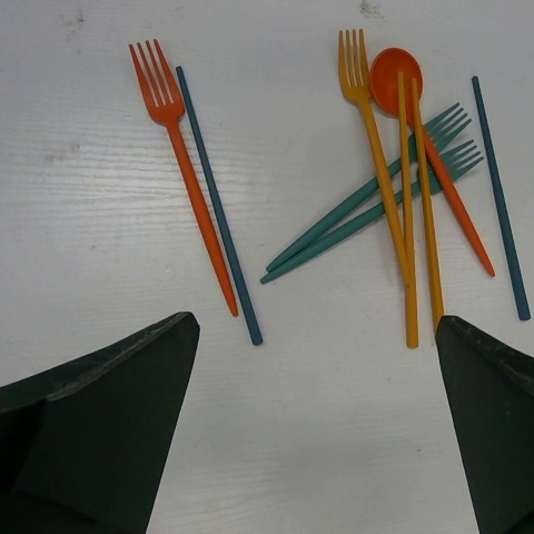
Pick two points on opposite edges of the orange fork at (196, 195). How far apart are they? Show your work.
Real size ≈ 17.7 cm
Edges: (145, 50), (237, 310)
Apparent size = √((237 − 145)² + (310 − 50)²) = 276 px
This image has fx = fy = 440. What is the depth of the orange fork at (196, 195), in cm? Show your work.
Depth = focal length × real size / apparent size = 440 × 17.7 / 276 = 28.2 cm
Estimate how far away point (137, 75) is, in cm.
26.9
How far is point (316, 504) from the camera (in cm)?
28.2
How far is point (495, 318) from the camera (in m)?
0.32
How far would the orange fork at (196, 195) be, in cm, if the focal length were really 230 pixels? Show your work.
Depth = focal length × real size / apparent size = 230 × 17.7 / 276 = 14.8 cm
